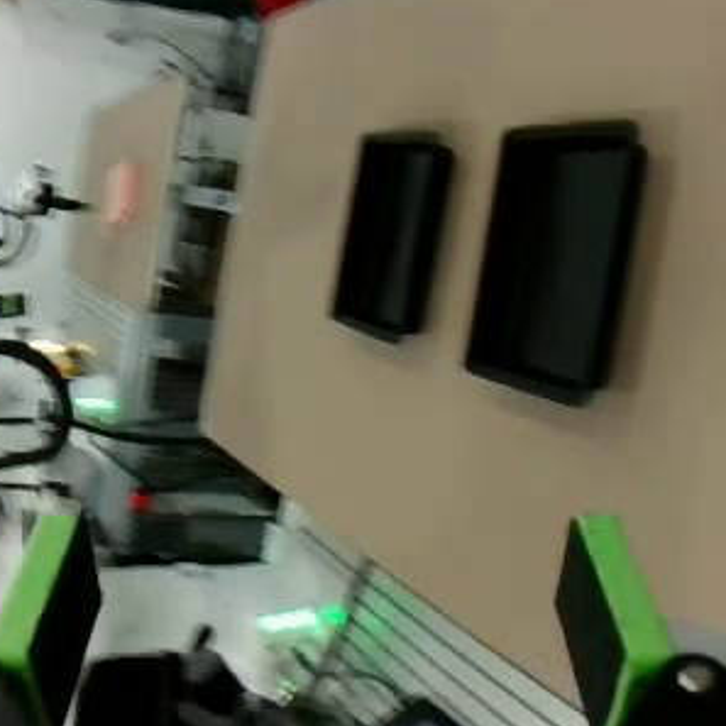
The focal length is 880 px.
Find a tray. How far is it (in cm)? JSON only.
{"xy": [568, 187], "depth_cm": 62.2}
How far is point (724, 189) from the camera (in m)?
0.495
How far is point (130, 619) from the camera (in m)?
1.005
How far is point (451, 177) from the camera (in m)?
0.758
